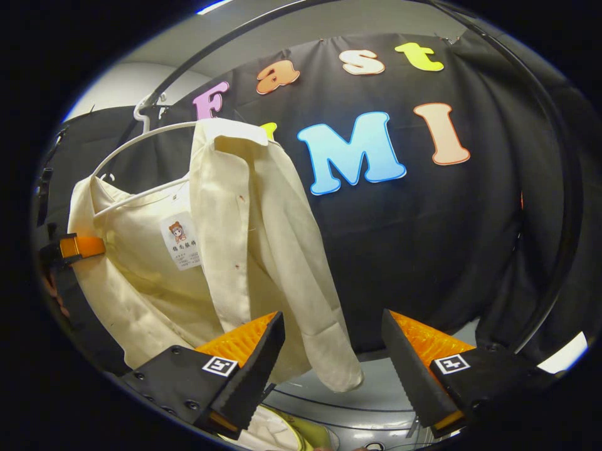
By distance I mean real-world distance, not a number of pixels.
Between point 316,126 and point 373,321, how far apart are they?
3.592 feet

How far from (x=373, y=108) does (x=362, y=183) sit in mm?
378

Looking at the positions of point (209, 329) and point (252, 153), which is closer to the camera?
point (252, 153)

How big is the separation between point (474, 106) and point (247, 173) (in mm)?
1009

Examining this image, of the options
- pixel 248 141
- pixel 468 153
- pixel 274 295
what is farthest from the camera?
pixel 468 153

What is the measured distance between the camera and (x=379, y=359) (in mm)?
854

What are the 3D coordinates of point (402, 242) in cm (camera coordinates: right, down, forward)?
(41.8, 7.7, 74.7)

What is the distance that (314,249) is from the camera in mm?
280

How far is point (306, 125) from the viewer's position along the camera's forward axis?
2.441ft

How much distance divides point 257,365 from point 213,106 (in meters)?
1.241

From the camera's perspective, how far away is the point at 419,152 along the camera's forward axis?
64.0cm

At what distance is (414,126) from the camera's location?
61.9 centimetres

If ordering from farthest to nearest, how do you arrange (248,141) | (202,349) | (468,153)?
1. (468,153)
2. (248,141)
3. (202,349)

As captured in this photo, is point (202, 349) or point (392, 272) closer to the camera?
point (202, 349)

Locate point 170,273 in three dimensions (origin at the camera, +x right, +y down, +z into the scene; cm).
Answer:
(-20.7, 8.1, 25.6)

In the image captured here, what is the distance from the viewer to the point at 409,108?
1.977 ft

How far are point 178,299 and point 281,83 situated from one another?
1026 mm

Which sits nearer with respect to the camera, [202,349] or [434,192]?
[202,349]

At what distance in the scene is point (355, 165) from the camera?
720mm

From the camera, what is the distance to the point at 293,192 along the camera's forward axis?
0.265m

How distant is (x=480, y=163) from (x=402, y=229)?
515mm

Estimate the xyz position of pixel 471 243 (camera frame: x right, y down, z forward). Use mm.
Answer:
(774, 90, 670)

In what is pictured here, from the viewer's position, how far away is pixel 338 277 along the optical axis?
849 mm
